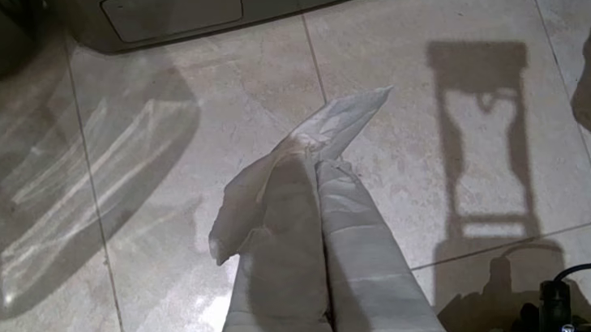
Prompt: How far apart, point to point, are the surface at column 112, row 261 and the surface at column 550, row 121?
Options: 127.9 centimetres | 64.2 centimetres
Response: 64.2 centimetres

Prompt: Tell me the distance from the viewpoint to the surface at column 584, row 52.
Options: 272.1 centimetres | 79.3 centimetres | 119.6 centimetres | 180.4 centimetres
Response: 79.3 centimetres

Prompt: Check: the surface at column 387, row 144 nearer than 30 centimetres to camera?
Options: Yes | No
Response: No

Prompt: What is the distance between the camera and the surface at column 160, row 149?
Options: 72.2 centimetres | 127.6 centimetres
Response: 72.2 centimetres

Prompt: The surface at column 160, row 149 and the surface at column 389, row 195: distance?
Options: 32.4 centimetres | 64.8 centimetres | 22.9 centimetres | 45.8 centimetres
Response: 32.4 centimetres

